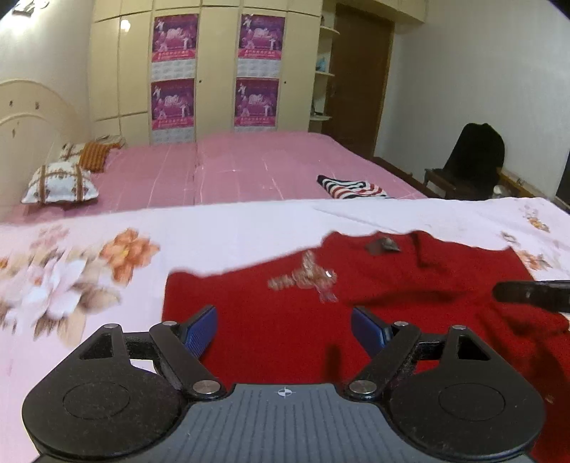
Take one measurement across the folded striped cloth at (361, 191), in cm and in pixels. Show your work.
Physical size ≈ 26.9 cm
Edge pixels: (320, 186), (388, 195)
Size in pixels = sqrt((388 - 320)^2 + (195 - 186)^2) = 69 px
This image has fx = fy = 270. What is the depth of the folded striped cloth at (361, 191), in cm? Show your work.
Depth = focal length * physical size / size in pixels = 270 * 26.9 / 69 = 105.3 cm
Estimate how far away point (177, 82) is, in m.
1.805
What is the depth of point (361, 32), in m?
2.226
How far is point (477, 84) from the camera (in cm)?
163.5
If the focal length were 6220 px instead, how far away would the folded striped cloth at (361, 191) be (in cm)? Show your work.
Depth = focal length * physical size / size in pixels = 6220 * 26.9 / 69 = 2424.9 cm
